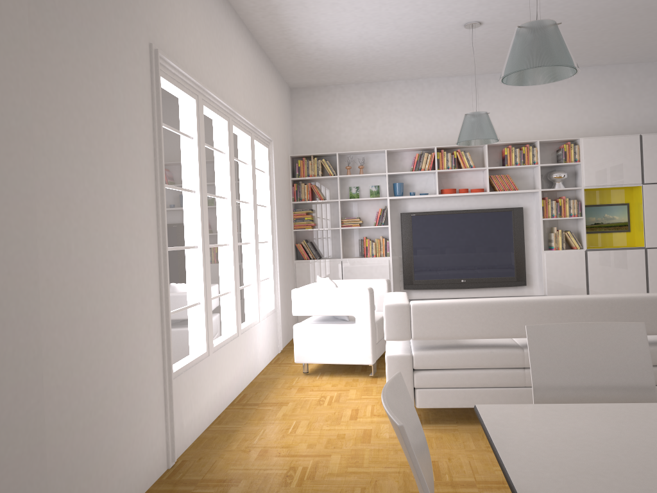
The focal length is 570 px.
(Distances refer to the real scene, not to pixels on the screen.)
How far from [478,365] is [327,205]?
180 inches

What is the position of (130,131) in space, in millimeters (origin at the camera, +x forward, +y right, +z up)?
(3078, -1071, 559)

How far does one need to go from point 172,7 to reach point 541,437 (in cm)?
341

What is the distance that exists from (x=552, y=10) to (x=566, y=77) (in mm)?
2633

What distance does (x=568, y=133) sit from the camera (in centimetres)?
783

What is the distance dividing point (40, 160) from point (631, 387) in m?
2.53

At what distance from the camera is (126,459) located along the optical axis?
287 cm

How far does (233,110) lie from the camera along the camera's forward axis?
501 centimetres

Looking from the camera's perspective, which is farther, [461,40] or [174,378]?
[461,40]

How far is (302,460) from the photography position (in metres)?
3.41

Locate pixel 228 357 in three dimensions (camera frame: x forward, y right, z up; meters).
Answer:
(4.68, -0.82, -1.01)

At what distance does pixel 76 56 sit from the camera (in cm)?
258

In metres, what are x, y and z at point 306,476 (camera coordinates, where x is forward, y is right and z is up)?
(3.18, -0.12, -1.35)

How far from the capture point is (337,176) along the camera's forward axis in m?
7.82

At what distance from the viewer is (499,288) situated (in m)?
7.85

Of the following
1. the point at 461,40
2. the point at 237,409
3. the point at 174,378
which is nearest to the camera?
the point at 174,378

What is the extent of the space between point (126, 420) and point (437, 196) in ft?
18.3

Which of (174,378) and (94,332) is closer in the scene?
(94,332)

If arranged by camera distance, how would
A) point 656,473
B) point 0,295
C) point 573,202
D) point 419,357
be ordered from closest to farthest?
point 656,473 < point 0,295 < point 419,357 < point 573,202

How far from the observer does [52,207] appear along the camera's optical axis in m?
2.34

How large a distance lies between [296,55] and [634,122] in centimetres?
468

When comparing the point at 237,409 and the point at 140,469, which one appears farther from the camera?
the point at 237,409

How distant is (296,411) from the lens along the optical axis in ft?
14.3
